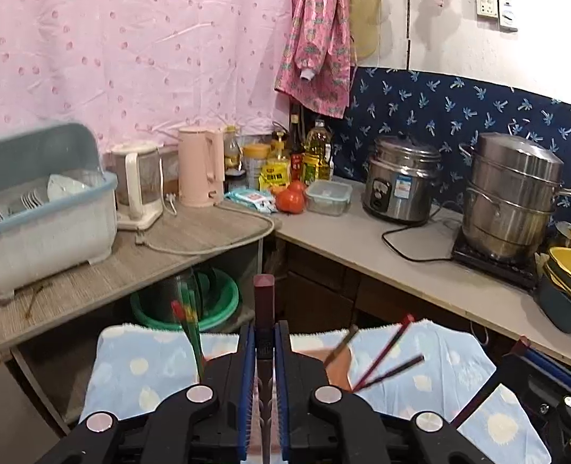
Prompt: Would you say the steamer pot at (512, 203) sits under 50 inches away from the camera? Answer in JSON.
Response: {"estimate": true}

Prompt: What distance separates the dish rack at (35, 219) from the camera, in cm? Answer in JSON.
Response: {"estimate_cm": 49.5}

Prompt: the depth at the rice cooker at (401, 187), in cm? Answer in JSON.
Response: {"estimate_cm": 98.9}

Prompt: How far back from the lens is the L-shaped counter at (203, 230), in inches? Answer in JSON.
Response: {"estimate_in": 34.2}

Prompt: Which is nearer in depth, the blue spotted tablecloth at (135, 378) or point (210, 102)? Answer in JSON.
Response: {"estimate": "blue spotted tablecloth at (135, 378)"}

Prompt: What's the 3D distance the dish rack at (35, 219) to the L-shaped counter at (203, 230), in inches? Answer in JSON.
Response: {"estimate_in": 17.8}

